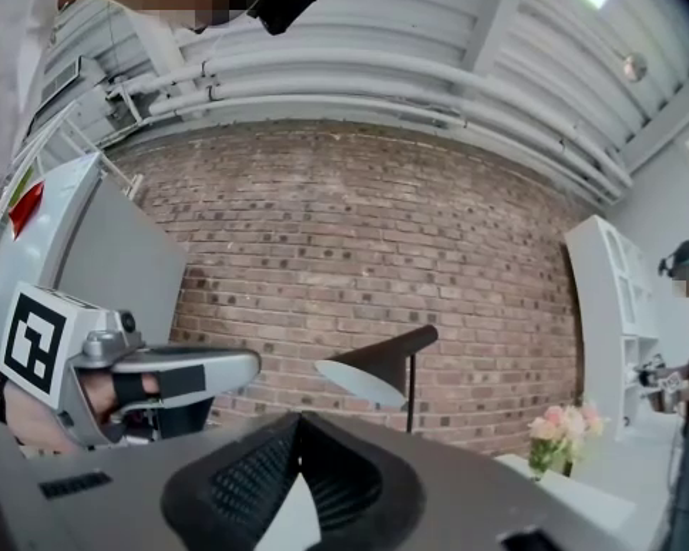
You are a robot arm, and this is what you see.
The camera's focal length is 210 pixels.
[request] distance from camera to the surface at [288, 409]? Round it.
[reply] It's 68 centimeters away.
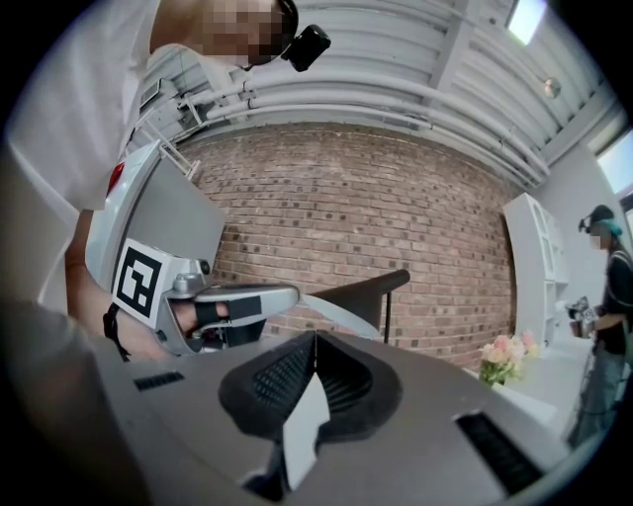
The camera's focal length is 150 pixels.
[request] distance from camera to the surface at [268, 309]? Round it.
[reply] It's 14 centimeters away.
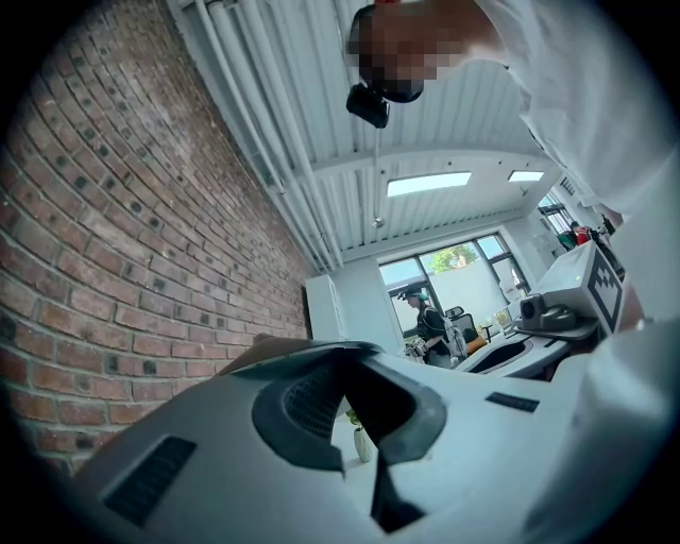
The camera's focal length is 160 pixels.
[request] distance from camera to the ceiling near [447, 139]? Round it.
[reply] It's 150 centimeters away.
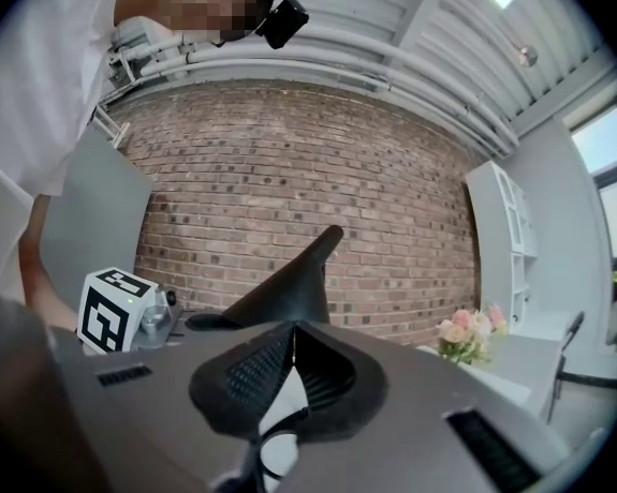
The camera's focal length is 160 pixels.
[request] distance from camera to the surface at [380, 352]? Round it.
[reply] It's 7 centimeters away.
